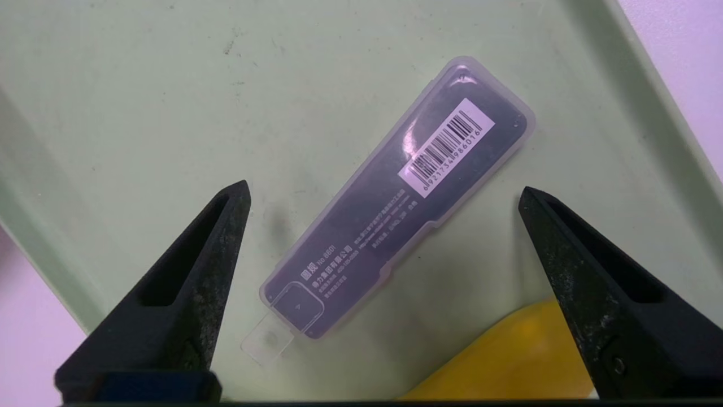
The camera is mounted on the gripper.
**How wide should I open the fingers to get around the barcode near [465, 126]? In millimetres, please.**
Around 12 mm across.

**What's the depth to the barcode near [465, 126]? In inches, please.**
4.7 in from the camera.

